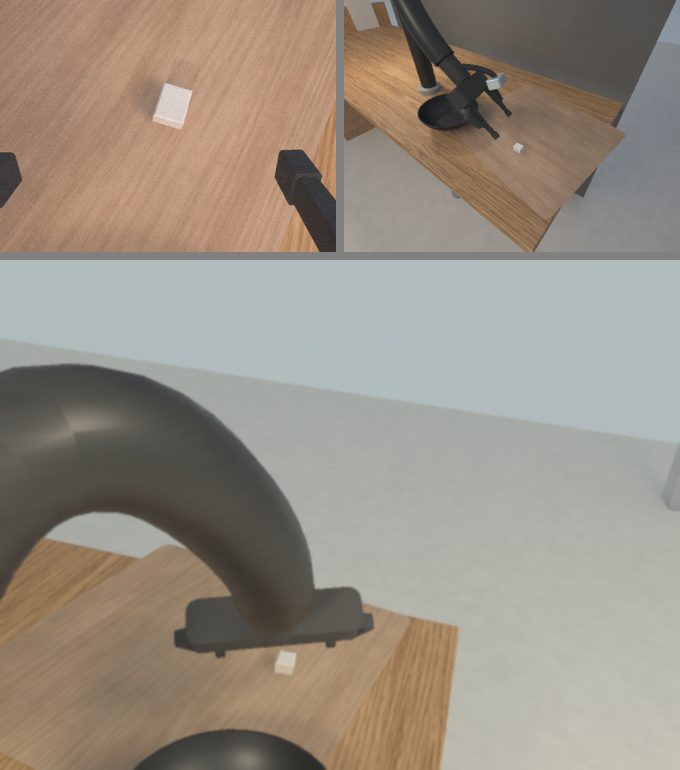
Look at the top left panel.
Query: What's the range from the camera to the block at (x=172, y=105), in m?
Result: 0.175 m
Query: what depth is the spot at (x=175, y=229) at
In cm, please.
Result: 17.1 cm
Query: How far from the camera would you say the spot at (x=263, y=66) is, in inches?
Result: 8.1 in
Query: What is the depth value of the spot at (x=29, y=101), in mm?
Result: 182 mm
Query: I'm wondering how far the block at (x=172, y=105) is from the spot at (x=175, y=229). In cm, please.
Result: 7.5 cm
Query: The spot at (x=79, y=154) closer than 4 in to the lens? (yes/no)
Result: no
